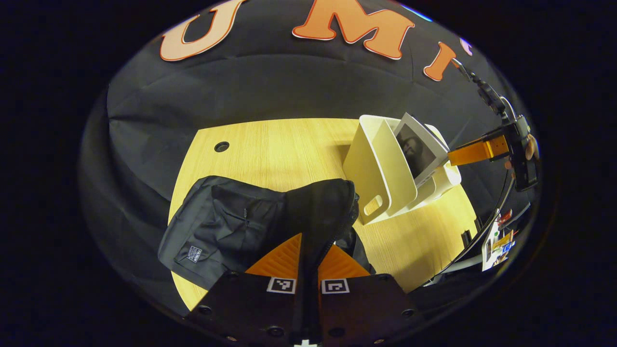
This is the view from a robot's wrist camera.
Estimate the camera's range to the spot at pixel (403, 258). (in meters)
Maybe 0.335 meters.

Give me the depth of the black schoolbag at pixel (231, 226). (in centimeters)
It's 28.1 centimeters away.

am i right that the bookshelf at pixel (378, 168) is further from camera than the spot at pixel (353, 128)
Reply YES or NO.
NO.

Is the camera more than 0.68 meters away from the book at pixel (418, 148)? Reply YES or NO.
NO.

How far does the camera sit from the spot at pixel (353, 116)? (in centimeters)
The depth is 63.8 centimeters.

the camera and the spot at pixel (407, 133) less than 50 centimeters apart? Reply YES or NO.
YES.

